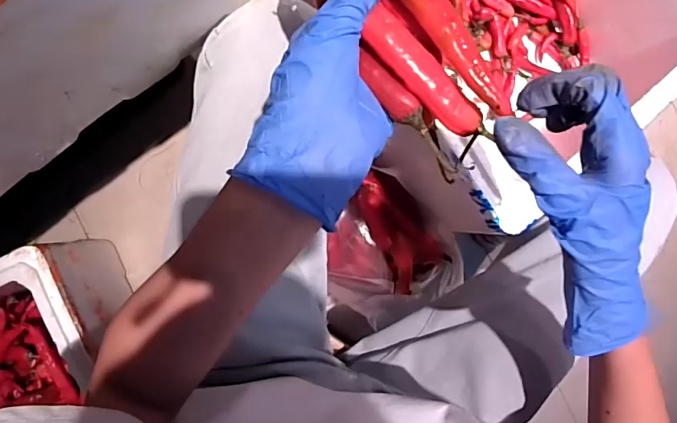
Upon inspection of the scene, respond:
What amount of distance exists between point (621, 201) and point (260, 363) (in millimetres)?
329

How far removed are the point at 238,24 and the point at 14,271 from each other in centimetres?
37.4

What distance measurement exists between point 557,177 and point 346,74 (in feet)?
0.371

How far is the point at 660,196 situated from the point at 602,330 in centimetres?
22.3

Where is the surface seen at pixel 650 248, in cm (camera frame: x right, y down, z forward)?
(28.8, 4.5, 39.6)

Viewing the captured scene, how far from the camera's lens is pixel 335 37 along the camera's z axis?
22.5 cm

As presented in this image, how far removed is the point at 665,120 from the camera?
2.968ft

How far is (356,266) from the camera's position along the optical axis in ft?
2.257

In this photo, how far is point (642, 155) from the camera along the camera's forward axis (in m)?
0.212

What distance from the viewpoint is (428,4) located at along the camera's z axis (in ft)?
0.783

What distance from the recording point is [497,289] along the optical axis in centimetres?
45.1

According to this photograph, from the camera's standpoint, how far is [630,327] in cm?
25.2

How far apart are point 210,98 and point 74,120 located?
0.123 m

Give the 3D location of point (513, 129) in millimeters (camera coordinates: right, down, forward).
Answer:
(80, -36, 214)

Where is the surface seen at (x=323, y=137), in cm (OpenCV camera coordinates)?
(-0.7, -3.3, 21.9)

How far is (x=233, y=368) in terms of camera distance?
0.416 meters

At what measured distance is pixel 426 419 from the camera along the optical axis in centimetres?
35.2

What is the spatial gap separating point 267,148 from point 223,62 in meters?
0.193
